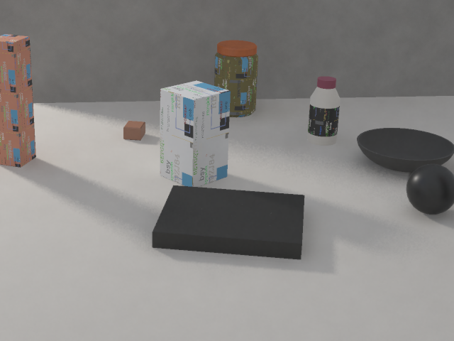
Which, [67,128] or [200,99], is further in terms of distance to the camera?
[67,128]

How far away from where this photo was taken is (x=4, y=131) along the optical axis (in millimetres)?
1171

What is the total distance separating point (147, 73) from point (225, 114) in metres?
0.45

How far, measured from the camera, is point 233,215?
1003 millimetres

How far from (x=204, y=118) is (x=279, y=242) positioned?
24.5 cm

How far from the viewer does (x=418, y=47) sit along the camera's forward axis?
163.1 cm

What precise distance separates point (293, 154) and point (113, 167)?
0.924 feet

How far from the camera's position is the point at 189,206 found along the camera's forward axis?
1.02m

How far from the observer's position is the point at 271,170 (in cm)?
120.8

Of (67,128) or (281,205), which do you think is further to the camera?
(67,128)

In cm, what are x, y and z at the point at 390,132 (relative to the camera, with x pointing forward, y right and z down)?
(130.5, 26.1, -6.1)

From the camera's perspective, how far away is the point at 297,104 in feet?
5.03

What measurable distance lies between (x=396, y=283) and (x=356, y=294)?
5.5 cm

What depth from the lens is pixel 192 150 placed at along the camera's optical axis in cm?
111.1

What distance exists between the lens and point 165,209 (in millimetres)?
1012

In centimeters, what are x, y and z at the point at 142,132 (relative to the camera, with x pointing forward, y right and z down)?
(131.7, -13.7, -6.1)

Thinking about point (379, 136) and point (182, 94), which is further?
point (379, 136)
